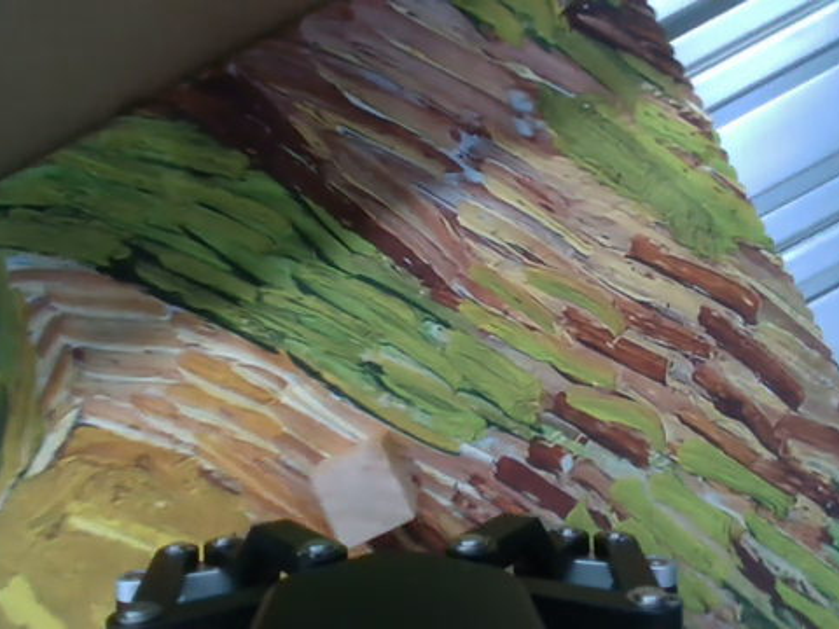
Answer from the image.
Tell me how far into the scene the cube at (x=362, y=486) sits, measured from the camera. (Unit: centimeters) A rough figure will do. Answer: 29 cm.
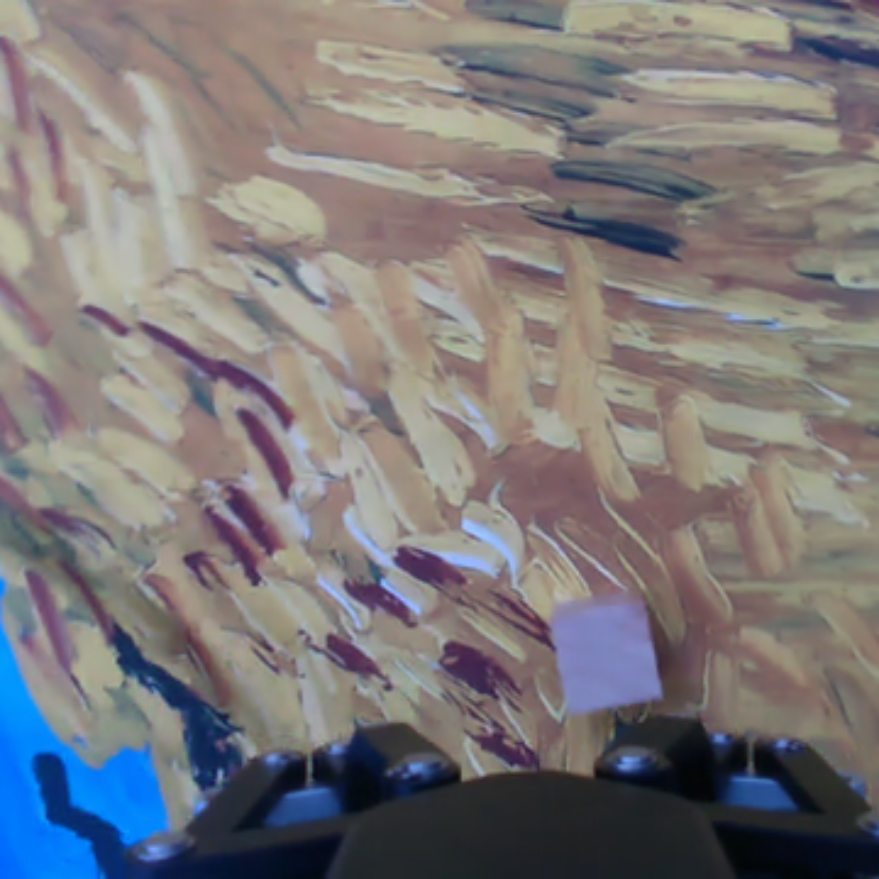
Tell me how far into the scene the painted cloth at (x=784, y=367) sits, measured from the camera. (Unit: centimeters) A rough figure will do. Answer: 37 cm.
